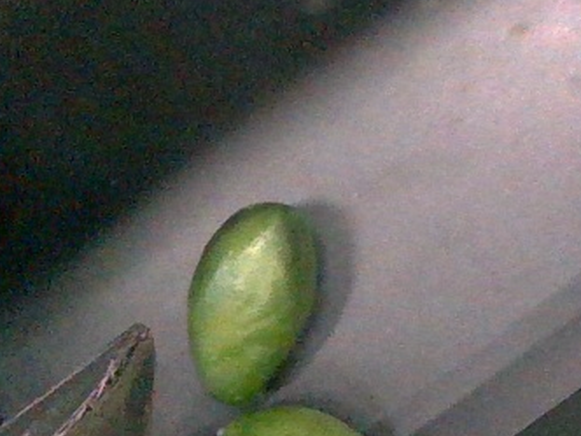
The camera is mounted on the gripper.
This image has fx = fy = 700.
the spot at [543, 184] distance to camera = 32.8 cm
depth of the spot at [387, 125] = 35.2 cm
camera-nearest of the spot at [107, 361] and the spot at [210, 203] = the spot at [107, 361]
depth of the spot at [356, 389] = 34.7 cm
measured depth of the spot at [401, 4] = 35.5 cm
